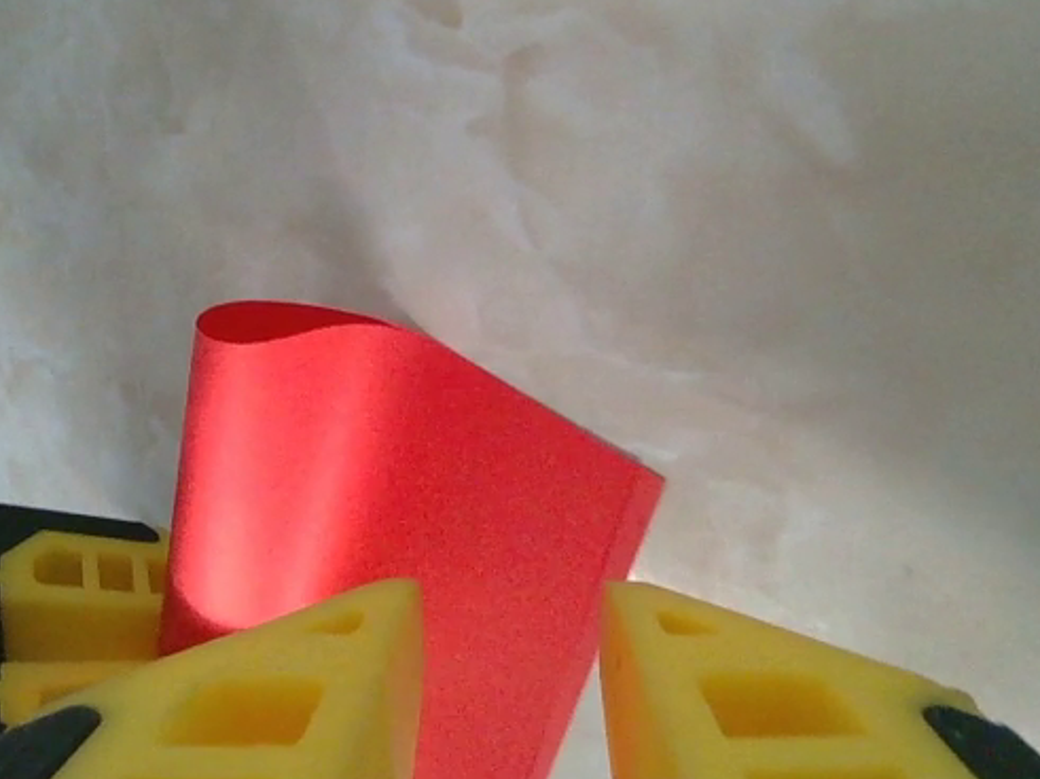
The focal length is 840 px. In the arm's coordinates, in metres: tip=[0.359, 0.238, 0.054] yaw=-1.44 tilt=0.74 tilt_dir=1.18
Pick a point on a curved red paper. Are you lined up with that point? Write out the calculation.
Curved red paper: pixel (354, 456)
Where the gripper would land, going straight down: (690, 513)
Gap right in the picture: about -0.063 m
Gap up in the picture: about 0.000 m
Picture right, in the arm's axes = (cos(yaw), sin(yaw)) = (cos(-1.44), sin(-1.44)) = (0.130, -0.991)
Picture up, in the arm's axes = (-sin(yaw), cos(yaw)) = (0.991, 0.130)
Move = gap right * picture right + gap up * picture up = -0.063 * (0.130, -0.991) + 0.000 * (0.991, 0.130) = (-0.008, 0.062) m
Goal = tip + move = (0.359, 0.238) + (-0.008, 0.062) = (0.351, 0.300) m
Length of the move = sqrt((-0.008)^2 + 0.062^2) = 0.063 m
Lined up (within 0.02 m)? 0.063 >= 0.02, so no
